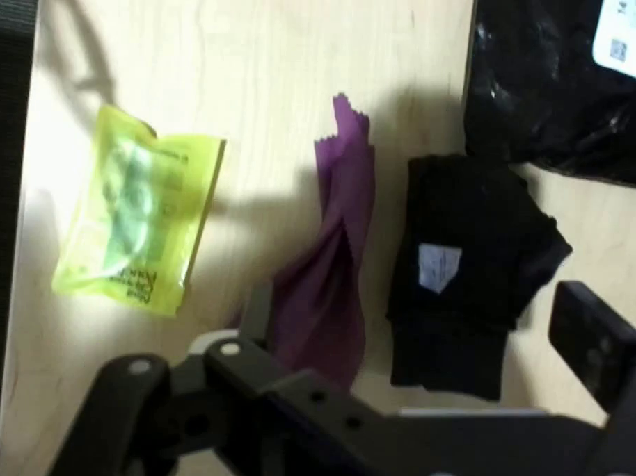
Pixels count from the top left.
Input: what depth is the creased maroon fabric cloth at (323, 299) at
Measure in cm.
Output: 29.4 cm
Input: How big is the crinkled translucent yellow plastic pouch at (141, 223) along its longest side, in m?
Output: 0.091 m
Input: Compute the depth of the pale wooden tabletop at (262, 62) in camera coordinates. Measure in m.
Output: 0.285 m
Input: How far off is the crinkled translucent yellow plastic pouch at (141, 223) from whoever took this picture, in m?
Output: 0.272 m
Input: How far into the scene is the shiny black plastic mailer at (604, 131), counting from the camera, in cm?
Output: 30.8 cm
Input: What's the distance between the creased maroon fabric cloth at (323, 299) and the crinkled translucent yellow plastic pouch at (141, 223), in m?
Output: 0.108 m
